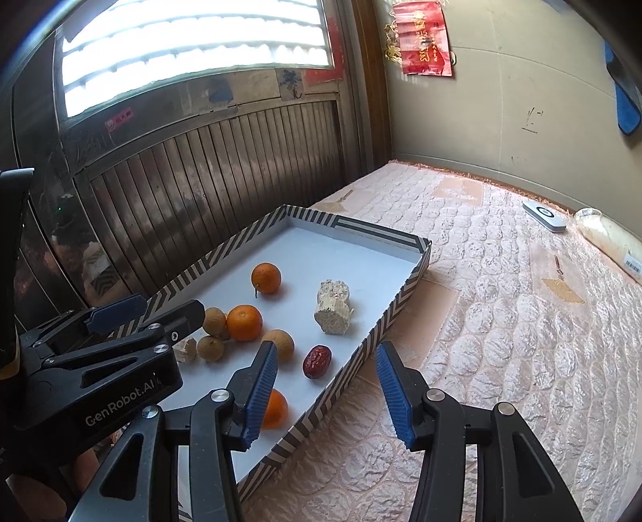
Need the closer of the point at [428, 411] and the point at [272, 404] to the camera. The point at [428, 411].
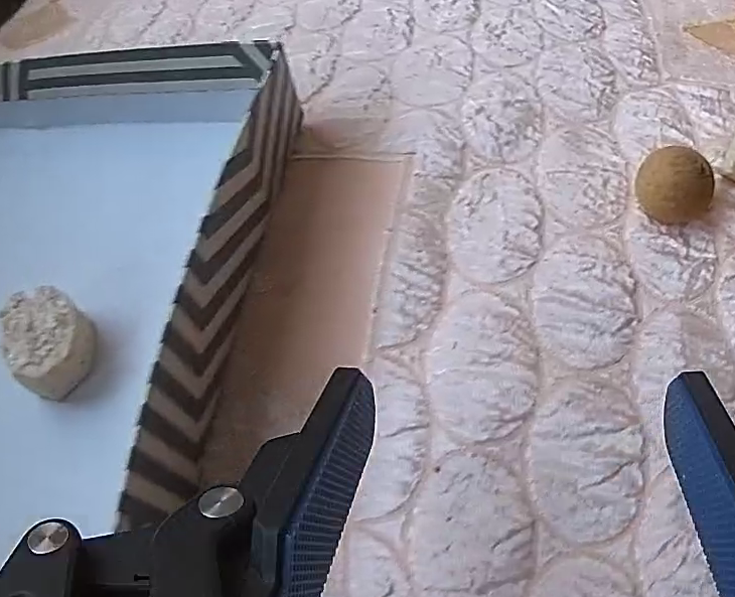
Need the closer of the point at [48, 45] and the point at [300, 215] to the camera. The point at [300, 215].
